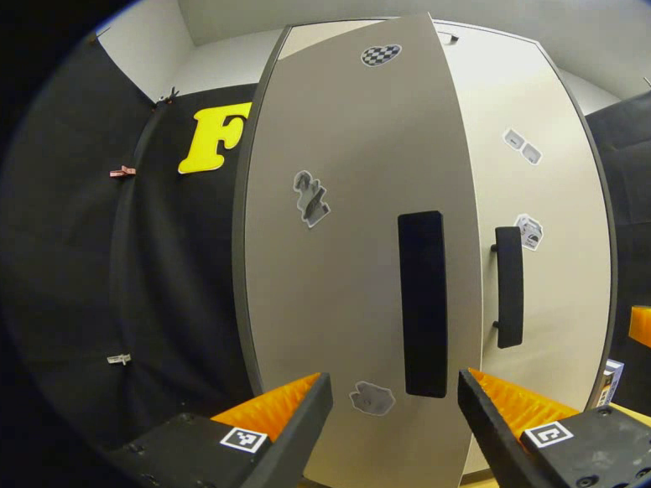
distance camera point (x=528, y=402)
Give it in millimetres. Around 73 millimetres.
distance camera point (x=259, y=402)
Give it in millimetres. Around 105 millimetres.
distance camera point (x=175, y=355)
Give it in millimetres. Around 774 millimetres.
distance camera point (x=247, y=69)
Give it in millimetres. Around 1187 millimetres.
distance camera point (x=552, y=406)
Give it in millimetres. Around 62 millimetres.
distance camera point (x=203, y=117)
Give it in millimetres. Around 897 millimetres.
